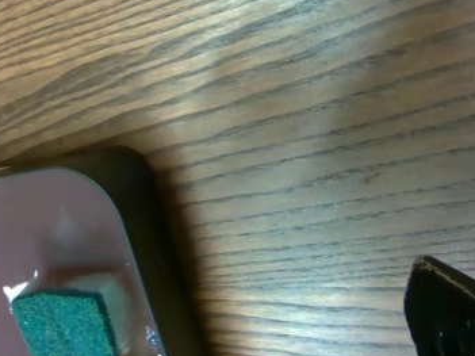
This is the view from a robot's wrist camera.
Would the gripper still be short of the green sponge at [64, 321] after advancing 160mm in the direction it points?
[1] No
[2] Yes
[1]

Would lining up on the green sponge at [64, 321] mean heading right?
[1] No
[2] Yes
[1]

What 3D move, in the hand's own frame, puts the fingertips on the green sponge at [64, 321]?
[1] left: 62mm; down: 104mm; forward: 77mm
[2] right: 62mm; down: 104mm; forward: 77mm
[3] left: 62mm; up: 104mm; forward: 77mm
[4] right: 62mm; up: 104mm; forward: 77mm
[1]

